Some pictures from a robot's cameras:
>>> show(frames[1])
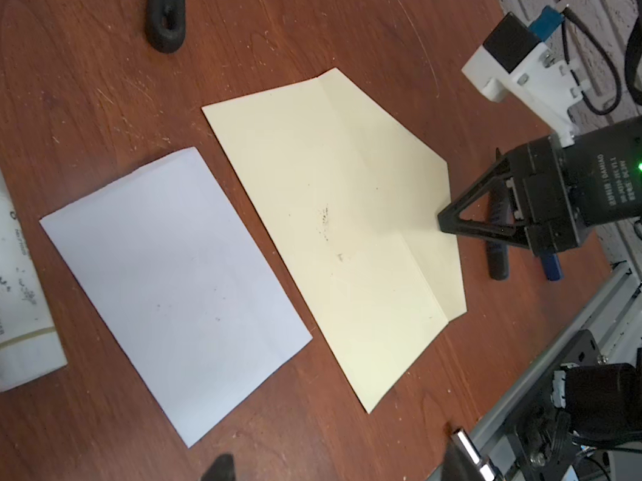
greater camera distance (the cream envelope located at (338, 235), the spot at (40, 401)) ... the cream envelope located at (338, 235)
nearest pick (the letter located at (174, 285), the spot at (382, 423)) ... the letter located at (174, 285)
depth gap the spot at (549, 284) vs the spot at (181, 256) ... 22.7 cm
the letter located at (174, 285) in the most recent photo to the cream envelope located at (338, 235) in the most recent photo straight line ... 12.3 cm
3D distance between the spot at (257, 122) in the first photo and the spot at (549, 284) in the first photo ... 37.4 cm
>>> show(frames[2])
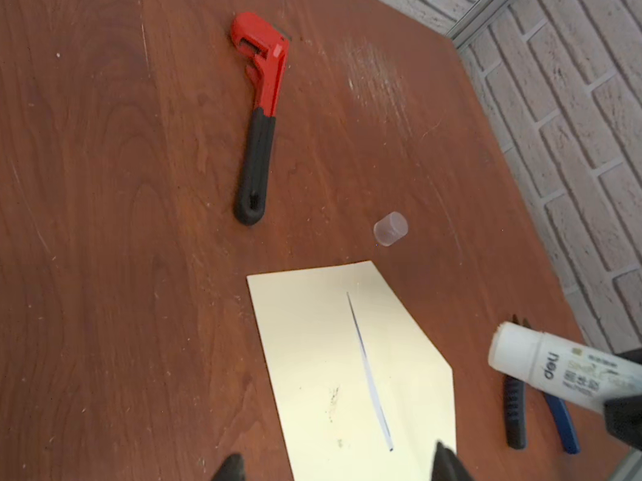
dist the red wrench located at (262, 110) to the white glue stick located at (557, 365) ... 29.6 cm
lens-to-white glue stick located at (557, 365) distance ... 18.1 cm
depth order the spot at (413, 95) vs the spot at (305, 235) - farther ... the spot at (413, 95)
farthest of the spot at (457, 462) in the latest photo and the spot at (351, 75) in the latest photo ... the spot at (351, 75) in the latest photo
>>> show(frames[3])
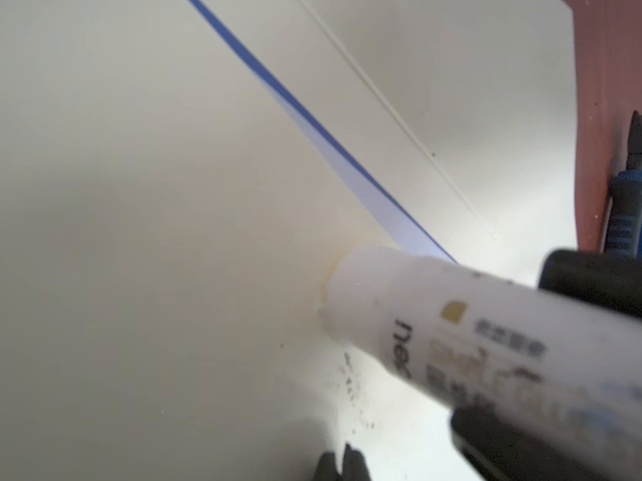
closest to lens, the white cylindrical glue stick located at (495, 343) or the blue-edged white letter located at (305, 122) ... the white cylindrical glue stick
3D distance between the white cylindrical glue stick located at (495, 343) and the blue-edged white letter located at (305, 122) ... 5.5 cm
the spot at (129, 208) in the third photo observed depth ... 6.6 cm
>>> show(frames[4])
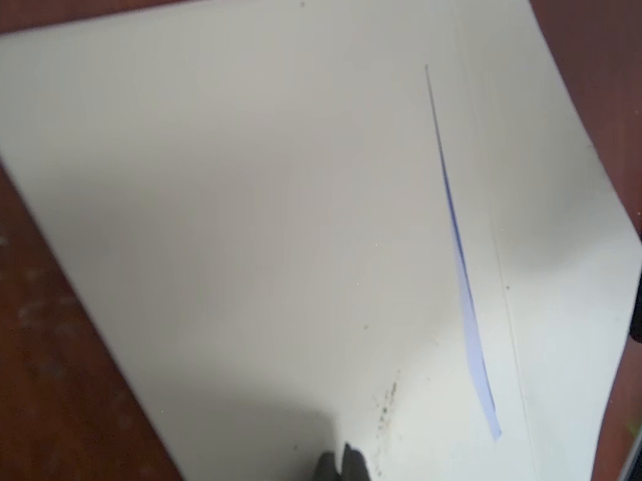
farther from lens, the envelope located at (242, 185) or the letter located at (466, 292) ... the letter
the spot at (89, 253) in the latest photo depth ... 6.5 cm
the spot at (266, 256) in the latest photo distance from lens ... 8.2 cm
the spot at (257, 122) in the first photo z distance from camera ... 29.3 cm
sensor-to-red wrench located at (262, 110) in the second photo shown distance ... 37.0 cm
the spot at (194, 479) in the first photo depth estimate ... 21.2 cm
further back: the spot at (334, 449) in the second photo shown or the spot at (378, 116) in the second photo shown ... the spot at (378, 116) in the second photo shown
